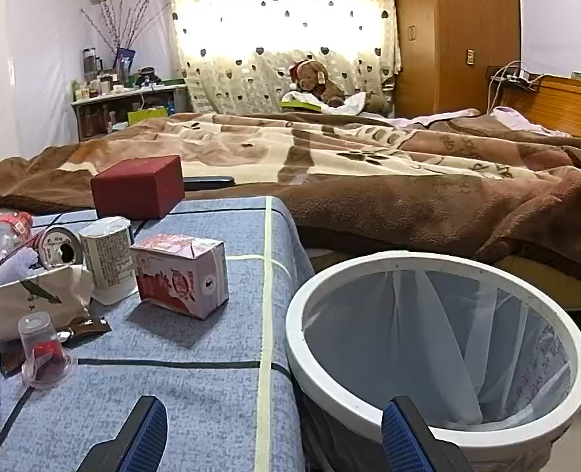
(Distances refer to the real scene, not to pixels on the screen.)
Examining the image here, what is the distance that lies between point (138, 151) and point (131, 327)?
3.066 feet

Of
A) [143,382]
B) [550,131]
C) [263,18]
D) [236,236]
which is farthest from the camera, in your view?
[263,18]

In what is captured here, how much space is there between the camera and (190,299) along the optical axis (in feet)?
0.953

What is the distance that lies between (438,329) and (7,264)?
0.398m

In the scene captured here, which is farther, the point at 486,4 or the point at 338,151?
the point at 486,4

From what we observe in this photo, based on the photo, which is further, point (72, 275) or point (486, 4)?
point (486, 4)

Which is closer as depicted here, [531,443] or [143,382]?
[531,443]

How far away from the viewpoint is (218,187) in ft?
2.794

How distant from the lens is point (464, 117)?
189.1 cm

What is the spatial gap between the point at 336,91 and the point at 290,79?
0.332 metres

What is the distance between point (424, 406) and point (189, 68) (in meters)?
2.639

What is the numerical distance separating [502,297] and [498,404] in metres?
0.107

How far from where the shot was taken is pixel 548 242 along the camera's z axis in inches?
28.98

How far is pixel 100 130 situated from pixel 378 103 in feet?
5.945

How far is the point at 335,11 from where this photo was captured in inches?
97.95

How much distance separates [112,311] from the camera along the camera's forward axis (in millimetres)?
309

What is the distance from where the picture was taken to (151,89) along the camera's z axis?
2305 mm

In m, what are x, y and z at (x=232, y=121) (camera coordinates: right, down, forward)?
(-0.242, -0.499, 1.700)

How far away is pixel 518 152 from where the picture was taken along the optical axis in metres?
1.021

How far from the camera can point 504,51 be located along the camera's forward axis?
1.888 metres

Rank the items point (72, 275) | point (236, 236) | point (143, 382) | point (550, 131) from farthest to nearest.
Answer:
point (550, 131), point (236, 236), point (72, 275), point (143, 382)

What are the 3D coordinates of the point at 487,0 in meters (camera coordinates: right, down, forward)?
(1.078, -1.347, 1.788)

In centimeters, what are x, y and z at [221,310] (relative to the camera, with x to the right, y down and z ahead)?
(-5.3, 5.6, 30.6)
